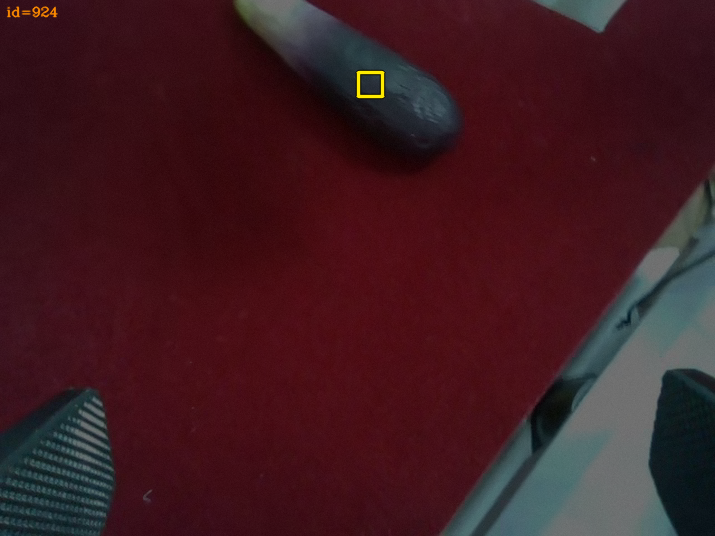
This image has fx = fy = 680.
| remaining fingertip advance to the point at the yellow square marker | 26.9 centimetres. |
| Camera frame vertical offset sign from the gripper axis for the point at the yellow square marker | Up. |
